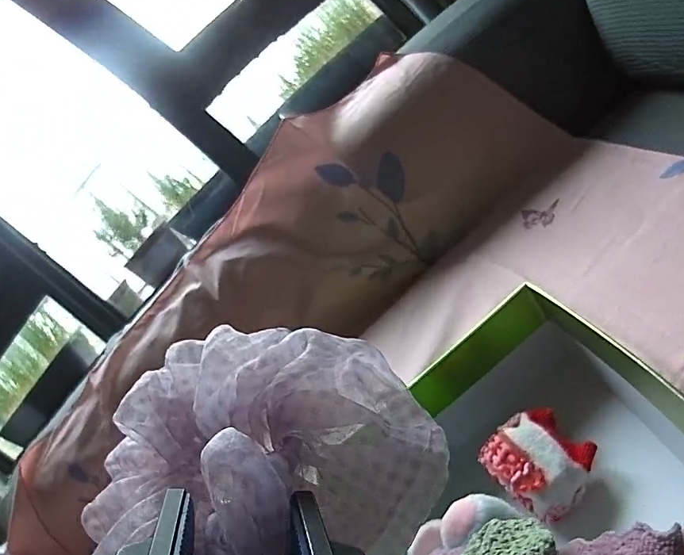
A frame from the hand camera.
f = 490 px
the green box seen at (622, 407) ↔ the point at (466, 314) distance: 0.207 metres
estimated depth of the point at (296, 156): 0.623 metres
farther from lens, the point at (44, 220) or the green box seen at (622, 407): the point at (44, 220)
